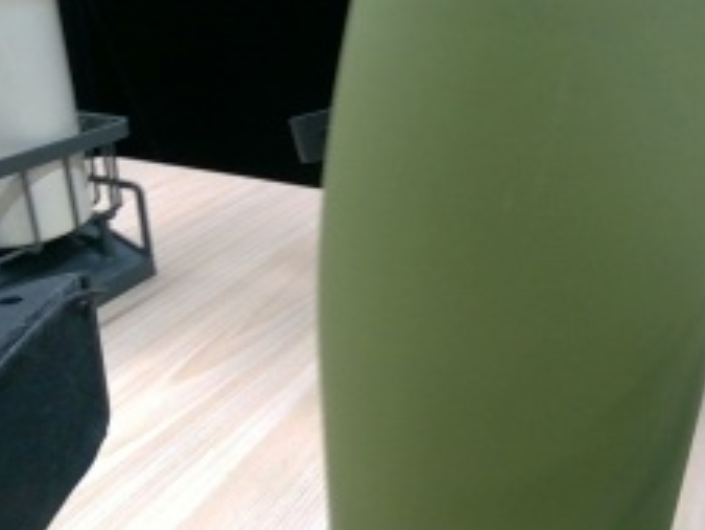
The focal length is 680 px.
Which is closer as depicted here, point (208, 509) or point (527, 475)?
point (527, 475)

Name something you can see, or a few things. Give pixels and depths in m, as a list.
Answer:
- bottle [521,243]: 0.084 m

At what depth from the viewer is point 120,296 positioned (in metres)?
0.431

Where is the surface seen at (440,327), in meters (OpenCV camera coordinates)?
(0.012, 0.008, 0.091)

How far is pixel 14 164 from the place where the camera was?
1.144 ft

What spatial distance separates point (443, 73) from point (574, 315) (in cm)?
3.5

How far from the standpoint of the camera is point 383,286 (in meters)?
0.094

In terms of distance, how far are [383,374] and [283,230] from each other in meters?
0.424

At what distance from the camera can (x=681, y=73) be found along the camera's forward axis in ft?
0.268

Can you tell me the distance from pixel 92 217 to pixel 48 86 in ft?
0.284

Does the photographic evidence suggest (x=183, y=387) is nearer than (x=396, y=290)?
No

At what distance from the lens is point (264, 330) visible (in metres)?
0.386

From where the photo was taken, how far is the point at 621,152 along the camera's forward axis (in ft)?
0.266

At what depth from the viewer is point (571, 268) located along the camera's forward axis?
0.085 m

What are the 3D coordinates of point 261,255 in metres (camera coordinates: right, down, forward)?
(-0.063, -0.007, 0.479)

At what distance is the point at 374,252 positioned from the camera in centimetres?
9.4

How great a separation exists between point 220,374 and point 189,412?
0.103ft

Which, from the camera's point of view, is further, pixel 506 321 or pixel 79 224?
pixel 79 224
